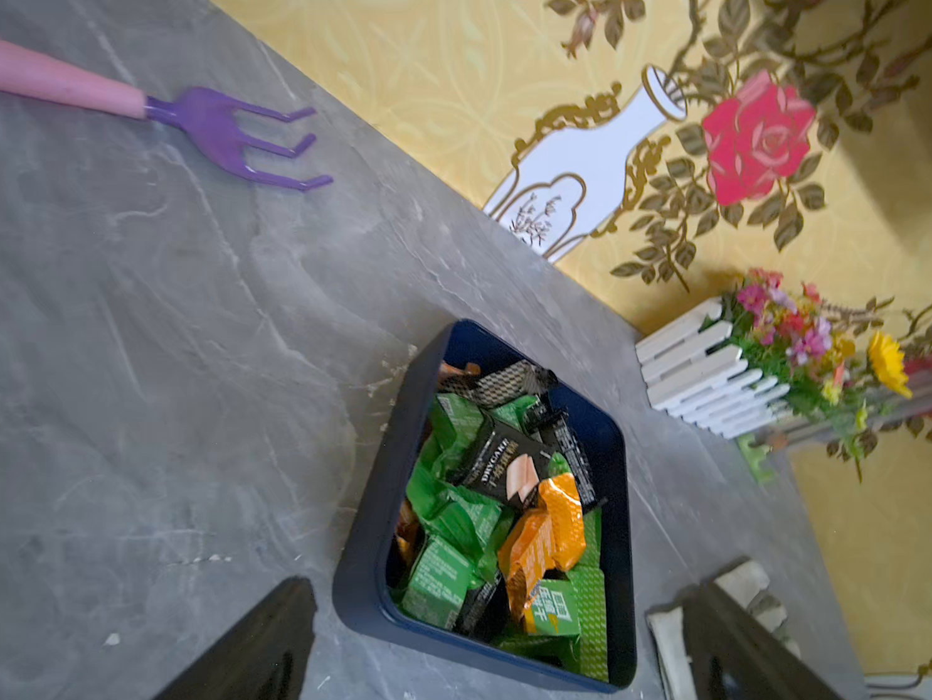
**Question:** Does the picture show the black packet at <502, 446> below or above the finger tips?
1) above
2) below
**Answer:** 1)

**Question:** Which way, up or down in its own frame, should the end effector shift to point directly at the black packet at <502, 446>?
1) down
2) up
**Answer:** 1)

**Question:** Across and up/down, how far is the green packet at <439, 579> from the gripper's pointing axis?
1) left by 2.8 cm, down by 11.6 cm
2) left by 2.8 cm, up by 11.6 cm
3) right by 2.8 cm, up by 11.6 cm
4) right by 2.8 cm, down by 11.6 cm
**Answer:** 1)

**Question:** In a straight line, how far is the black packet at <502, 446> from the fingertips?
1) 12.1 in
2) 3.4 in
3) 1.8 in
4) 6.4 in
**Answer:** 4)

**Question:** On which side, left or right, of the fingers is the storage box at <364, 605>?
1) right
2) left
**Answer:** 2)

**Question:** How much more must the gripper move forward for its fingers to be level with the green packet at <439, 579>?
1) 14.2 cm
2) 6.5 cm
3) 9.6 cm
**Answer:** 3)

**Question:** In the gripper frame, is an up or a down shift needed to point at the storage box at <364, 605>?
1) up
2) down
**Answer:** 2)

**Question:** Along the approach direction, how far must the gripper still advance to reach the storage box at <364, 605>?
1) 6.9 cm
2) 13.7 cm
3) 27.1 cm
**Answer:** 1)

